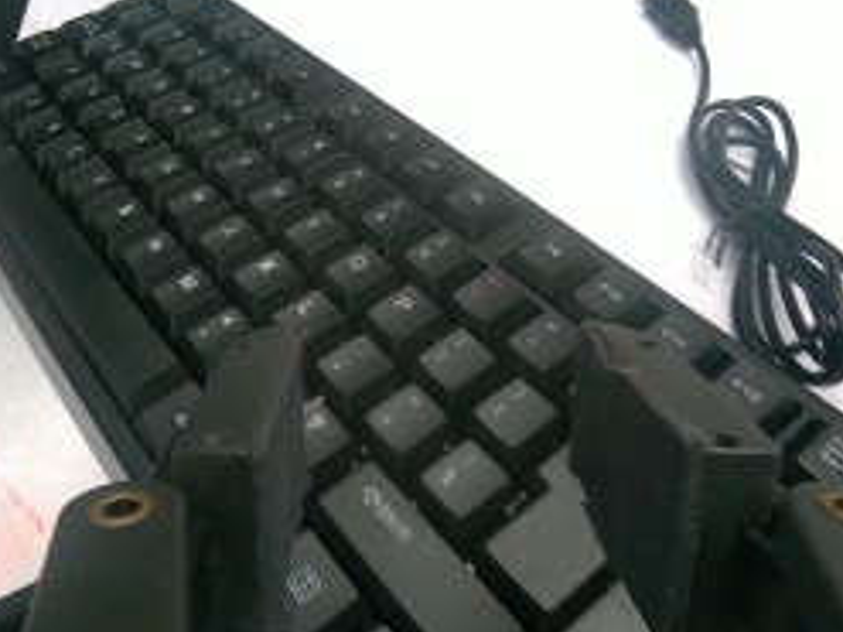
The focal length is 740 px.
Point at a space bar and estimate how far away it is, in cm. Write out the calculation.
Location: (131, 360)
Opposite edges: (48, 297), (100, 262)
Span in pixels = sqrt((100 - 48)^2 + (297 - 262)^2) = 63 px
Real span ≈ 1.6 cm
Distance from the camera = focal length * real span / span in pixels = 740 * 1.6 / 63 = 18.8 cm
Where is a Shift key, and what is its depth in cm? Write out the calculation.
Location: (448, 620)
Opposite edges: (383, 612), (456, 555)
Span in pixels = sqrt((456 - 383)^2 + (612 - 555)^2) = 93 px
Real span ≈ 1.7 cm
Distance from the camera = focal length * real span / span in pixels = 740 * 1.7 / 93 = 13.5 cm
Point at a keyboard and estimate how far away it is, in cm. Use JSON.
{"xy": [206, 196], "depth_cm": 21.4}
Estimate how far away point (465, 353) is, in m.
0.170
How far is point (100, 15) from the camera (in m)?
0.292
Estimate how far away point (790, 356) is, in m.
0.180
